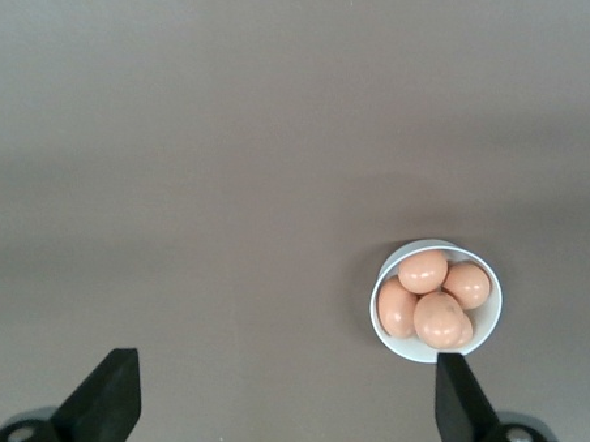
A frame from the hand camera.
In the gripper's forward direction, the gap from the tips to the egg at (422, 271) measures 26.9 cm.
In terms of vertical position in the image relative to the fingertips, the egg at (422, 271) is further up.
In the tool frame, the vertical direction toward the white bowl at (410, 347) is down.
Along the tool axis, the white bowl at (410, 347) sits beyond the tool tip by 28.7 cm.
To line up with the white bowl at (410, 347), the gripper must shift right.
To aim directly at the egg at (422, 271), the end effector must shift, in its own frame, down.
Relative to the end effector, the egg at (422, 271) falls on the right.
